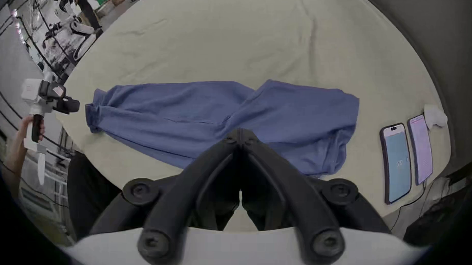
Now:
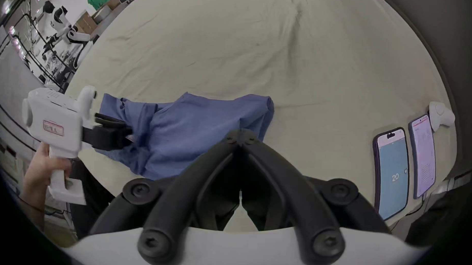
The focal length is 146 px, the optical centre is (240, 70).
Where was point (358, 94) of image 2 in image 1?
[366, 96]
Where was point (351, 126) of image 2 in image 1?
[362, 122]
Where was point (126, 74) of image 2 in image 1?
[142, 68]
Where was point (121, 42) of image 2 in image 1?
[133, 37]
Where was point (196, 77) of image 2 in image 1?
[224, 75]
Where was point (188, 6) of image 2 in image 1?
[205, 8]
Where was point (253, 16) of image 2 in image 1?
[273, 24]
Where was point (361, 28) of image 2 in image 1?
[367, 42]
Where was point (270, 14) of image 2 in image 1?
[289, 25]
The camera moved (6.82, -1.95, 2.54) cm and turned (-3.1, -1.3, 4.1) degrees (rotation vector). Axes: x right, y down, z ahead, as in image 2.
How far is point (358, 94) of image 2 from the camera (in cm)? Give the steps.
Match in image 1: (366, 96)
Lens distortion: too large to triangulate
Depth ≈ 21.0 cm
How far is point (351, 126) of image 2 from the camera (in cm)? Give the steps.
Match in image 1: (362, 122)
Lens distortion: too large to triangulate
Depth ≈ 18.3 cm
